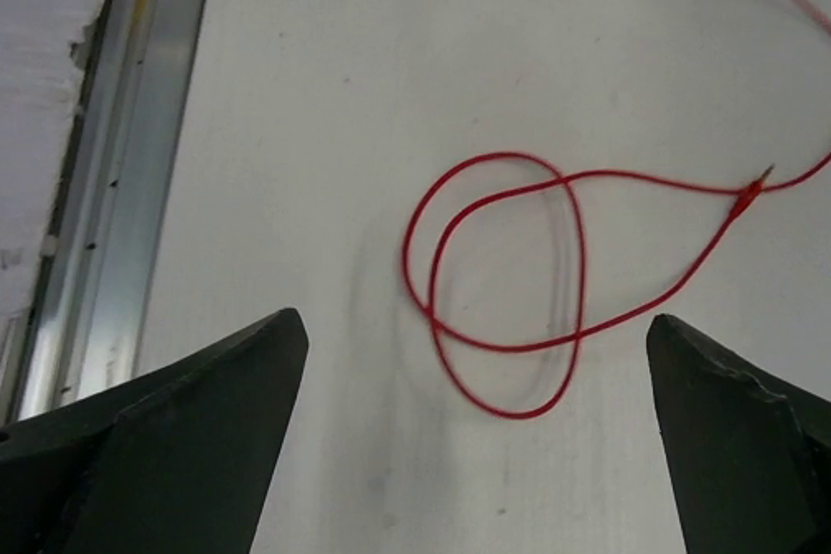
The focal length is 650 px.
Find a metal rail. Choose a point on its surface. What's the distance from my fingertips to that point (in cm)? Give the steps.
Where the fingertips would meet: pixel (474, 330), depth ≈ 14.9 cm
Metal rail: pixel (131, 116), depth ≈ 28.8 cm
Ahead = object depth − fingertip depth = 28.8 − 14.9 = 13.9 cm
Right of the fingertips ≈ -16.1 cm
Down from the fingertips ≈ -8.1 cm
Straight-line distance = √(ahead² + right² + down²) = √(13.9² + (-16.1)² + (-8.1)²) = 22.8 cm
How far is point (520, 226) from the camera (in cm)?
31.7
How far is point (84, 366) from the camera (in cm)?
25.7
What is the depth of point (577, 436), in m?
0.296
